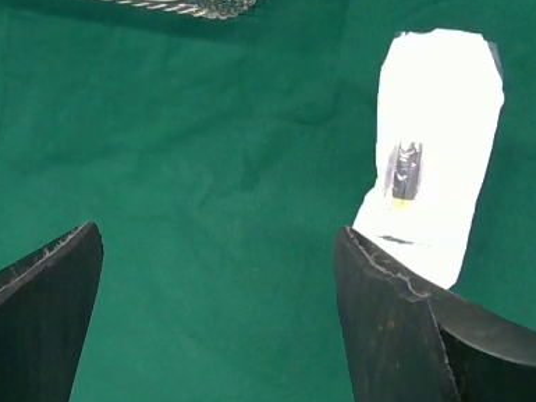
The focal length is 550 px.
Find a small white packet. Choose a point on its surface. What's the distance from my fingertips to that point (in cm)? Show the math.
Where the fingertips would meet: pixel (215, 240), depth ≈ 14.9 cm
Small white packet: pixel (440, 98), depth ≈ 23.6 cm
Forward = object depth − fingertip depth = 23.6 − 14.9 = 8.7 cm
Right of the fingertips ≈ 9.4 cm
Down from the fingertips ≈ -5.2 cm
Total distance = √(forward² + right² + down²) = √(8.7² + 9.4² + (-5.2)²) = 13.8 cm
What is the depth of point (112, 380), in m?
0.327
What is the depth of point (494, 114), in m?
0.226
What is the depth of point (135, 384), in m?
0.321
